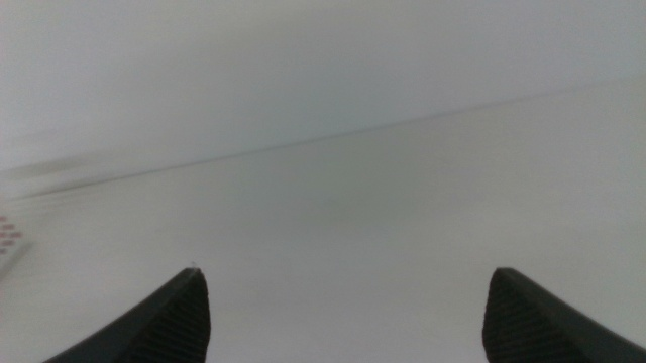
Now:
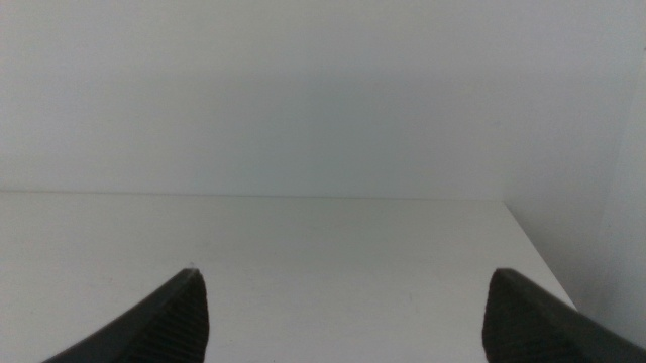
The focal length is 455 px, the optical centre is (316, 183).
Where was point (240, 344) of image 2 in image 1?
[402, 325]
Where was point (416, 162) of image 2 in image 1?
[552, 51]
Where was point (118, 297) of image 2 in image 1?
[267, 285]
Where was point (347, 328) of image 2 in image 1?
hidden
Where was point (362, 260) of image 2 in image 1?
[510, 194]
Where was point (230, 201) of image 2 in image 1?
[342, 145]
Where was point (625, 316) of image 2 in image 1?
out of view
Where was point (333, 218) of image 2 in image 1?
[461, 143]
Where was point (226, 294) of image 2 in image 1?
[370, 265]
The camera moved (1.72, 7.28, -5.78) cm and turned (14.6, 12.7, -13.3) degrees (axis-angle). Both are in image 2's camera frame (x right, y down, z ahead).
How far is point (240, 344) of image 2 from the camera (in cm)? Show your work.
In image 1: (402, 325)
Lens distortion: small
With the camera's turn undone = (402, 325) rotated by (-14.6, -12.7, 13.3) degrees = (251, 470)
Parallax in y = 470 - 344 = 126 px
Pixels from centre = 470 - 183 = 287 px
Depth = (focal length × move down - pixels from centre × move ahead) / parallax = (455 × 7.28 - 287 × (-5.78)) / 126 = (3312.4 - (-1658.86)) / 126 = 4971.26 / 126 = 39.5 cm
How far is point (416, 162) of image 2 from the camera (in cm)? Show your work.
In image 1: (552, 51)
Lens distortion: small
With the camera's turn undone = (552, 51) rotated by (-14.6, -12.7, 13.3) degrees = (440, 216)
Parallax in y = 216 - 162 = 54 px
Pixels from centre = 216 - 183 = 33 px
Depth = (focal length × move down - pixels from centre × move ahead) / parallax = (455 × 7.28 - 33 × (-5.78)) / 54 = (3312.4 - (-190.74)) / 54 = 3503.14 / 54 = 64.9 cm
